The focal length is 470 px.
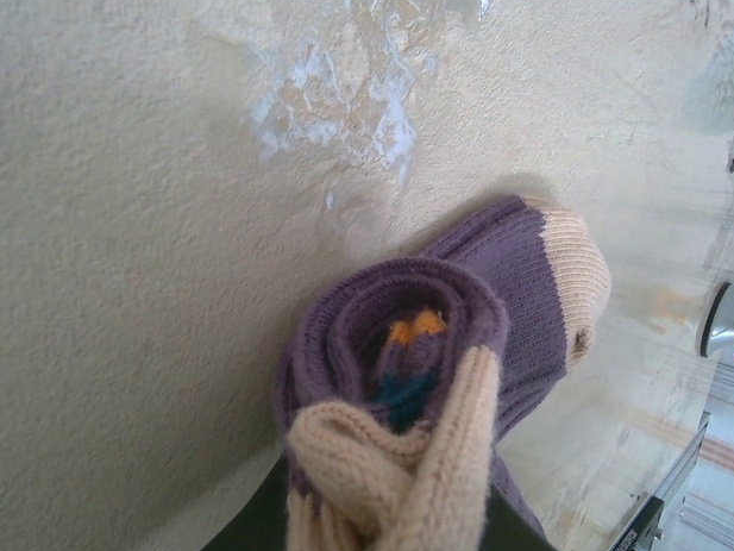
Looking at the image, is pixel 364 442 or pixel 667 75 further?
pixel 667 75

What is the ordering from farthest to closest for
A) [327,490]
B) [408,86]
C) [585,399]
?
[585,399] → [408,86] → [327,490]

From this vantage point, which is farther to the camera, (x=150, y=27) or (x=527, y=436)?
(x=527, y=436)

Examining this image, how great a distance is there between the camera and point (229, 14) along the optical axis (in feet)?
0.24

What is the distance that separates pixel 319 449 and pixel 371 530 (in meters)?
0.01

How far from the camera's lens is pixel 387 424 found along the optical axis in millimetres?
74

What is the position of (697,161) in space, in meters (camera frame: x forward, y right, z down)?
(0.271, 0.195, -0.067)

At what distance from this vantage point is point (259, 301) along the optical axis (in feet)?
0.29

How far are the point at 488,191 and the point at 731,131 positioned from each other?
0.28m

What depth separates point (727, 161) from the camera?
321 millimetres

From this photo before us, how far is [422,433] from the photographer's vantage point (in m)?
0.07

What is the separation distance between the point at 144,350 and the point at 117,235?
0.065ft

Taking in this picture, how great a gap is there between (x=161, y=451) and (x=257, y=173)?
0.174 ft

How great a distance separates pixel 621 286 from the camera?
23.3 cm

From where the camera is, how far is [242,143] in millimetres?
79

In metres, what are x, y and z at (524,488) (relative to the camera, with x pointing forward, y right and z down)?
(0.212, 0.072, 0.098)

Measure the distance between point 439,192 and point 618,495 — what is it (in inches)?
13.53

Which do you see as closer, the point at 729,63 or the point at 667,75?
the point at 667,75

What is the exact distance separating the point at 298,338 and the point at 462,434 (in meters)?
0.04

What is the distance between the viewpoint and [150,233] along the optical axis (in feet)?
0.24

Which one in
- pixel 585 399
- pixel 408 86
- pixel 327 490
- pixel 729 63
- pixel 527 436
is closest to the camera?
pixel 327 490

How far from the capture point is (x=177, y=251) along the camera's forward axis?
0.08 m

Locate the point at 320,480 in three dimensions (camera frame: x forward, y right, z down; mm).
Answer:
(62, -6, 27)
